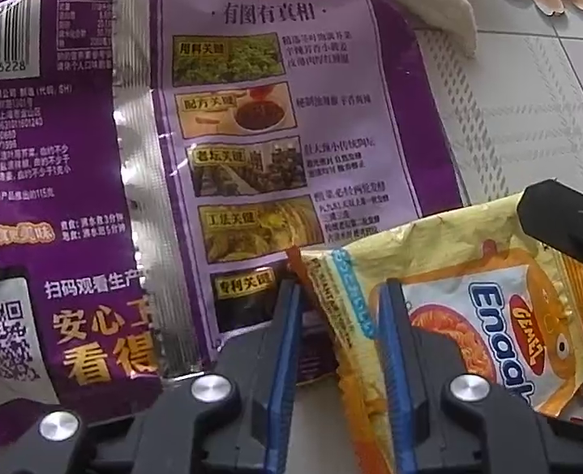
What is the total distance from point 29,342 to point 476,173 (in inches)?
6.39

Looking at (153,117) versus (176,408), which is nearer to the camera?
(176,408)

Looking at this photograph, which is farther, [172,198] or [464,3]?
[464,3]

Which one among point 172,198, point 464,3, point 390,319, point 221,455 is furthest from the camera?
point 464,3

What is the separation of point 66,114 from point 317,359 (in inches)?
3.95

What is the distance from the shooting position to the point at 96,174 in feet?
0.427

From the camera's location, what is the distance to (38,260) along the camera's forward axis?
12.0 cm

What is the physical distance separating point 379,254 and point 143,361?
73 millimetres

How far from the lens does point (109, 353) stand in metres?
0.124

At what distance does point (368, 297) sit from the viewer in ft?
0.452

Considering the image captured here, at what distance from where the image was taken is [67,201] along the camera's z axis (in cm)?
12.6

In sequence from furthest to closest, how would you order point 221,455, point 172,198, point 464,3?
point 464,3 > point 172,198 > point 221,455

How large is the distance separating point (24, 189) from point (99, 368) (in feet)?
0.168

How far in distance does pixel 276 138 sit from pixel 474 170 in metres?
0.080

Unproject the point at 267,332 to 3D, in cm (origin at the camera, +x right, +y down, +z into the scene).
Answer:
(-0.5, 2.0, 10.5)

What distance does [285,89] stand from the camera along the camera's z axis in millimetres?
155

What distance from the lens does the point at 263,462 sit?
7.0 centimetres

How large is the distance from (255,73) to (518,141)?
0.115m

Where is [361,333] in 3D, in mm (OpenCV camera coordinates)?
(18, 26, 132)

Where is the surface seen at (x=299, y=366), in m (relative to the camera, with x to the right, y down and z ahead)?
(0.002, 0.037, 0.140)

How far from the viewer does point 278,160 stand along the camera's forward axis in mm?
150

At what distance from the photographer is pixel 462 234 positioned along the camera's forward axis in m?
0.154

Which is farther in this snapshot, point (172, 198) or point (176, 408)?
point (172, 198)
